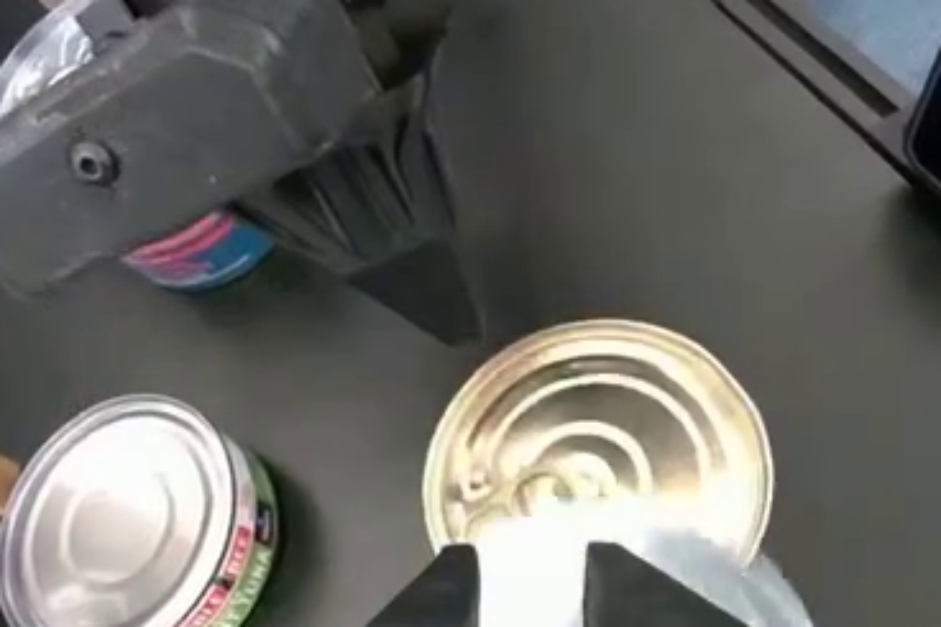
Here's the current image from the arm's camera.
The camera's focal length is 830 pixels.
[request] aligned with the silver-lidded can @ [599, 415] within 1.8 cm? Answer yes or no.
[reply] No.
[request] Along the gripper's pointing direction, how far is the fingertip plane from the silver-lidded can @ [599, 415] in centimeters?
[reply] 10.9 cm.
